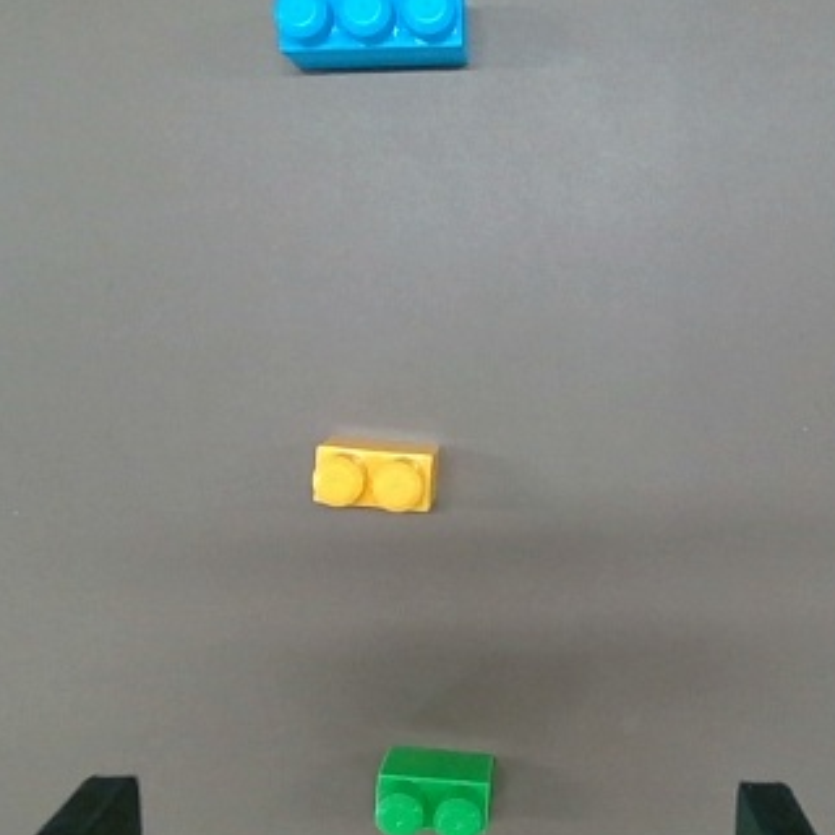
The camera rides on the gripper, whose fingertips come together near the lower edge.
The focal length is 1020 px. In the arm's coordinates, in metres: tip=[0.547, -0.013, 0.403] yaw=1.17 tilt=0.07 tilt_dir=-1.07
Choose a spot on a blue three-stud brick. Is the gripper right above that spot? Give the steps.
Blue three-stud brick: at (361, 22)
Where the gripper would land: (520, 430)
Error right in the picture ≈ -0.076 m
Error up in the picture ≈ 0.214 m
Picture right, in the arm's axes = (cos(yaw), sin(yaw)) = (cos(1.17), sin(1.17)) = (0.390, 0.921)
Picture up, in the arm's axes = (-sin(yaw), cos(yaw)) = (-0.921, 0.390)
Move = error right × picture right + error up × picture up = -0.076 × (0.390, 0.921) + 0.214 × (-0.921, 0.390) = (-0.227, 0.013) m
Target = tip + move = (0.547, -0.013) + (-0.227, 0.013) = (0.320, 0.000) m
Length of the move = √((-0.227)² + 0.013²) = 0.227 m
Lined up (within 0.02 m)? 0.227 ≥ 0.02, so no
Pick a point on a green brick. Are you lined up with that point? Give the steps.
Green brick: at (431, 789)
Where the gripper would land: (520, 430)
Error right in the picture ≈ -0.050 m
Error up in the picture ≈ -0.194 m
Picture right, in the arm's axes = (cos(yaw), sin(yaw)) = (cos(1.17), sin(1.17)) = (0.390, 0.921)
Picture up, in the arm's axes = (-sin(yaw), cos(yaw)) = (-0.921, 0.390)
Move = error right × picture right + error up × picture up = -0.050 × (0.390, 0.921) + (-0.194) × (-0.921, 0.390) = (0.159, -0.122) m
Target = tip + move = (0.547, -0.013) + (0.159, -0.122) = (0.706, -0.135) m
Length of the move = √(0.159² + (-0.122)²) = 0.200 m
Lined up (within 0.02 m)? 0.200 ≥ 0.02, so no
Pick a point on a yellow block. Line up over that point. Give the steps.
Yellow block: at (356, 470)
Where the gripper would land: (520, 430)
Error right in the picture ≈ -0.085 m
Error up in the picture ≈ -0.013 m
Picture right, in the arm's axes = (cos(yaw), sin(yaw)) = (cos(1.17), sin(1.17)) = (0.390, 0.921)
Picture up, in the arm's axes = (-sin(yaw), cos(yaw)) = (-0.921, 0.390)
Move = error right × picture right + error up × picture up = -0.085 × (0.390, 0.921) + (-0.013) × (-0.921, 0.390) = (-0.021, -0.083) m
Target = tip + move = (0.547, -0.013) + (-0.021, -0.083) = (0.526, -0.096) m
Length of the move = √((-0.021)² + (-0.083)²) = 0.086 m
Lined up already (within 0.02 m)? 0.086 ≥ 0.02, so no
